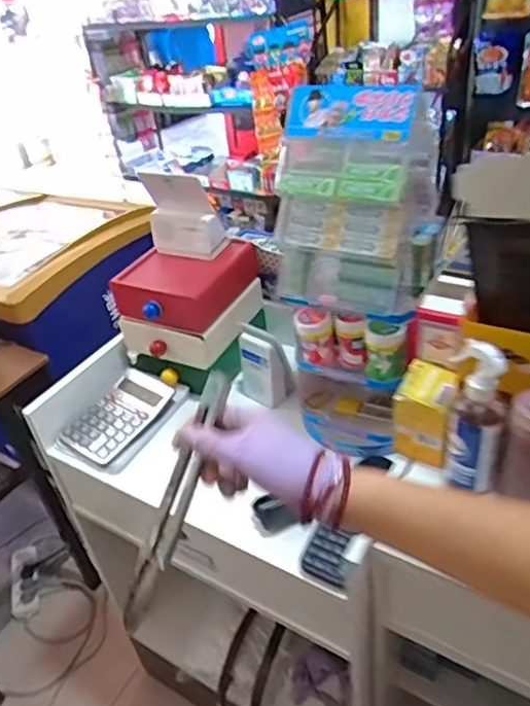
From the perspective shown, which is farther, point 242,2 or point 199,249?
point 242,2

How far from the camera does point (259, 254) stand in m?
1.066

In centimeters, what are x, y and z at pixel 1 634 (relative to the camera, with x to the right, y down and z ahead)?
(-69.4, 74.0, 154.6)

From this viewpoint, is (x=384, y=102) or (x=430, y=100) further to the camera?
(x=430, y=100)

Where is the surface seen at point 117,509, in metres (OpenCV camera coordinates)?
(-0.245, 0.260, 0.971)

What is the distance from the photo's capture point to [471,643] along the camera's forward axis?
71.0 cm

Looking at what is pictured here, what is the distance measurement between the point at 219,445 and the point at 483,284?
0.358m

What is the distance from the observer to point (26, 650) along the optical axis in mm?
1539

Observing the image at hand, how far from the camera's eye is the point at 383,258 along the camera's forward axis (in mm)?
695

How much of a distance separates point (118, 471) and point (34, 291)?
2.075 ft

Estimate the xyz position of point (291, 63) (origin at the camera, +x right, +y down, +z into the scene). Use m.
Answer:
(0.103, -1.120, 2.199)

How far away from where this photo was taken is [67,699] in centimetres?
132.4

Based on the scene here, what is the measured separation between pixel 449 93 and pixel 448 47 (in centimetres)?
15.8

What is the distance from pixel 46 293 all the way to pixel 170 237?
1.703 ft

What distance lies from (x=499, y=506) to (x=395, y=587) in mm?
333

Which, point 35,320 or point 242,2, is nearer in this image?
point 35,320

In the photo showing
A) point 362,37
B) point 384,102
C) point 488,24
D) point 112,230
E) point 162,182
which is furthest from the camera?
point 362,37

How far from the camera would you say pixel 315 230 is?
0.737m

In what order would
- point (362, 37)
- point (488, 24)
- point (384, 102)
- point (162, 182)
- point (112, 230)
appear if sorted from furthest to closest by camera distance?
point (362, 37) → point (488, 24) → point (112, 230) → point (162, 182) → point (384, 102)

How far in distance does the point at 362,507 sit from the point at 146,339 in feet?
2.120

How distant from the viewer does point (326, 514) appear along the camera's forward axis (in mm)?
462

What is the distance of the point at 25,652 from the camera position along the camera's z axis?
1537 millimetres

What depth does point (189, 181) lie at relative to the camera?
0.946 meters
